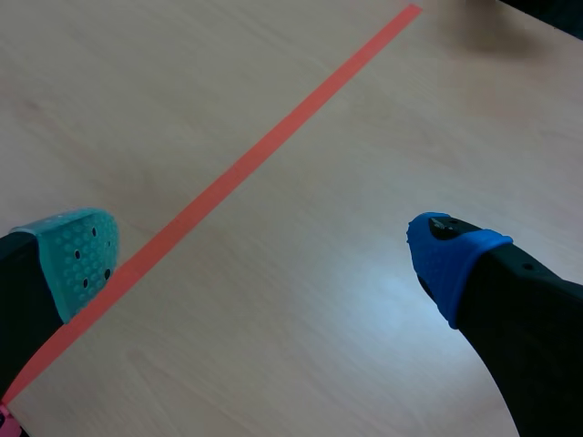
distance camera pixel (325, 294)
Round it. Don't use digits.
Thirty-one centimetres.
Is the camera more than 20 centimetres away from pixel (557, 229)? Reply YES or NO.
YES.
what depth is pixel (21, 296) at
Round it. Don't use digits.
Eight centimetres.
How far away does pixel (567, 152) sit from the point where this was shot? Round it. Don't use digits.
Thirty-nine centimetres.
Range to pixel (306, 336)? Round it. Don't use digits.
Twenty-nine centimetres.
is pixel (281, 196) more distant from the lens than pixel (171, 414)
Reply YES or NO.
YES.
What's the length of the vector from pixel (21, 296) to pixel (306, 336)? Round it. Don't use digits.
Twenty-four centimetres.
